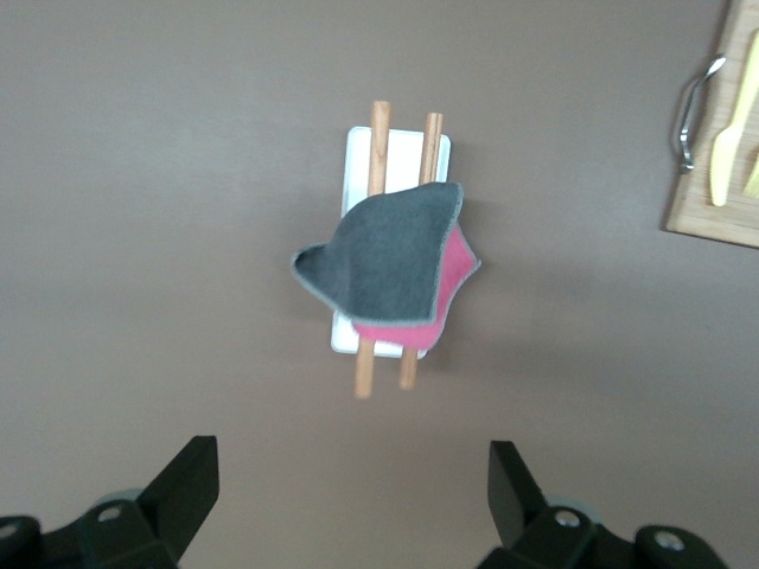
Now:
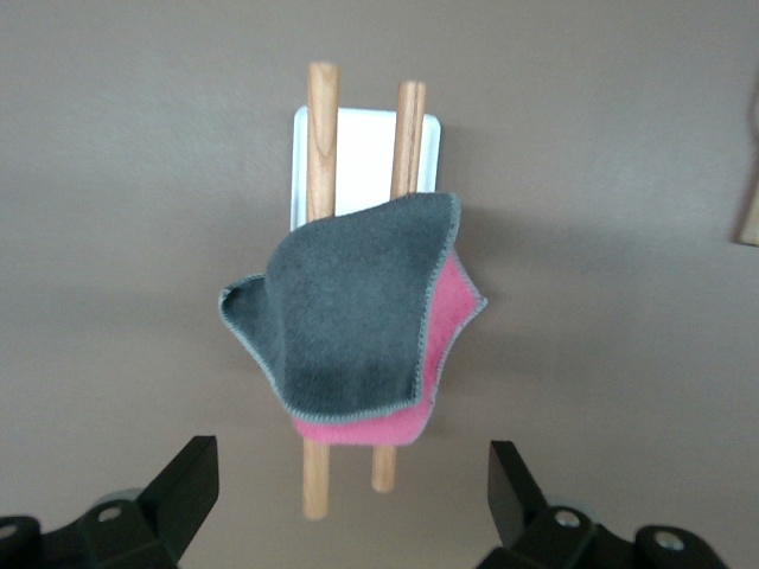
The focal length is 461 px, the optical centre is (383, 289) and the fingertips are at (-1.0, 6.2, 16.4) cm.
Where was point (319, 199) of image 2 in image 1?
[377, 183]
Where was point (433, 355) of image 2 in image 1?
[443, 296]
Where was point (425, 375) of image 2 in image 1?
[437, 307]
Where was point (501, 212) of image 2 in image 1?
[492, 204]
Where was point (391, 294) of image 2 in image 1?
[419, 245]
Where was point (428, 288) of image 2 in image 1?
[441, 244]
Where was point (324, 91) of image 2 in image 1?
[382, 118]
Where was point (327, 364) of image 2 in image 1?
[378, 286]
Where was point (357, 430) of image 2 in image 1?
[394, 333]
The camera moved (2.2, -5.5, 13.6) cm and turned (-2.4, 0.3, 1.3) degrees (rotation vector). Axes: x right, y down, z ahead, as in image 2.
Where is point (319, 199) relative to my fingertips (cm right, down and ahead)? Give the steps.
In image 1: (377, 183)
Lens distortion: small
Corrected for the turn = (377, 183) rotated by (2.4, -0.3, -1.3) degrees = (372, 163)
Shift in x = 372 - 319 = 53 px
Pixels from centre = 372 - 383 = -11 px
Depth = (focal length · move right - pixels from centre · move ahead) / shift = (461 · 2.2 - (-11) · 13.6) / 53 = (1014.2 - (-149.6)) / 53 = 1163.8 / 53 = 22.0 cm
Right of the camera = (x - centre x) · depth / focal length = (319 - 383) · 22.0 / 461 = -3.1 cm
Down from the camera = (y - centre y) · depth / focal length = (199 - 289) · 22.0 / 461 = -4.3 cm
From the fingertips = (right, down, depth) - fingertips = (-3.1, -4.3, 22.0) - (-1.0, 6.2, 16.4) = (-2.1, -10.5, 5.6) cm
Would the fingertips close on that exact spot? no
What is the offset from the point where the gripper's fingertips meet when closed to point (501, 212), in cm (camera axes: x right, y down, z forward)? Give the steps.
In image 1: (492, 204)
Lens distortion: small
Corrected for the turn = (492, 204) rotated by (2.4, -0.3, -1.3) degrees = (488, 182)
Shift in y = 182 - 212 = -30 px
Pixels from centre = 182 - 289 = -107 px
Depth = (focal length · move down - pixels from centre · move ahead) / shift = (461 · (-5.5) - (-107) · 13.6) / (-30) = (-2535.5 - (-1455.2)) / (-30) = -1080.3 / (-30) = 36.0 cm
Right of the camera = (x - centre x) · depth / focal length = (501 - 383) · 36.0 / 461 = 9.2 cm
Down from the camera = (y - centre y) · depth / focal length = (212 - 289) · 36.0 / 461 = -6.0 cm
From the fingertips = (right, down, depth) - fingertips = (9.2, -6.0, 36.0) - (-1.0, 6.2, 16.4) = (10.2, -12.2, 19.6) cm
Would the fingertips close on that exact spot? no
